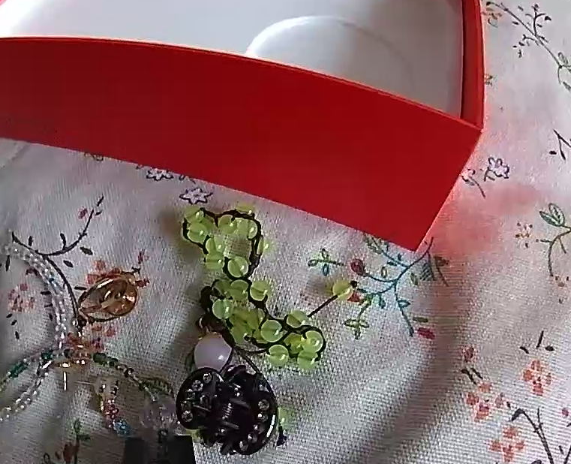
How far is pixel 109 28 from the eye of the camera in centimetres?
14.9

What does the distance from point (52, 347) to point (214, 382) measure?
5.6cm

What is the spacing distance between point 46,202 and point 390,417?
0.441 feet

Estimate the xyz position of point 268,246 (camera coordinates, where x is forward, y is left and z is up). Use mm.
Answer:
(142, 5, -4)

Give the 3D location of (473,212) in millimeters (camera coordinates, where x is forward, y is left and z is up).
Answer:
(151, -65, 10)

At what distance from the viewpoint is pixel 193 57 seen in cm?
10.8

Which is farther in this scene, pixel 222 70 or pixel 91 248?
pixel 91 248

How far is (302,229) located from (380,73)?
0.056 m

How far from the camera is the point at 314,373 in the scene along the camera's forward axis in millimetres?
124

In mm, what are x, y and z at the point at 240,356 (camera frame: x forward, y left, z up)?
(124, 12, -34)

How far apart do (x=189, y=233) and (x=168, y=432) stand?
0.058 m

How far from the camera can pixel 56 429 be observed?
11.4 cm

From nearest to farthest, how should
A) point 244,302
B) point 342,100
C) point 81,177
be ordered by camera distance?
1. point 342,100
2. point 244,302
3. point 81,177

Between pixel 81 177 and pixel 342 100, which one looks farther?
pixel 81 177

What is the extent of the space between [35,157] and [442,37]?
15.6cm

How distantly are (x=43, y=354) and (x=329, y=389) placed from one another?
8.7 cm

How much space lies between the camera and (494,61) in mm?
192

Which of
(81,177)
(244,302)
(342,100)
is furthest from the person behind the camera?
(81,177)

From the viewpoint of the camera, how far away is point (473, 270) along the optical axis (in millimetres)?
138

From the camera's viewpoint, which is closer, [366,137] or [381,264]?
[366,137]

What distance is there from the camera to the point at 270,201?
151 mm

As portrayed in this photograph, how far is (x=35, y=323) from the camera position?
5.07 inches

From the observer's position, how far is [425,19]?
0.482 feet
